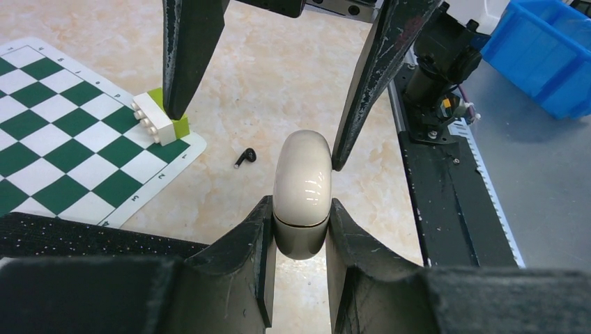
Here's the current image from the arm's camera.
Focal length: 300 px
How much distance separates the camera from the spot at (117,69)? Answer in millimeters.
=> 436 millimeters.
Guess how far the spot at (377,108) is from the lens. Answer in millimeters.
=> 494 millimeters.
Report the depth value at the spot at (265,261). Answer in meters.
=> 0.094 meters.
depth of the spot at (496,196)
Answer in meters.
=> 0.422 meters.
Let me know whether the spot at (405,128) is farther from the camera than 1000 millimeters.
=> No.
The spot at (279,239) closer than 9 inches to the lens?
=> Yes.
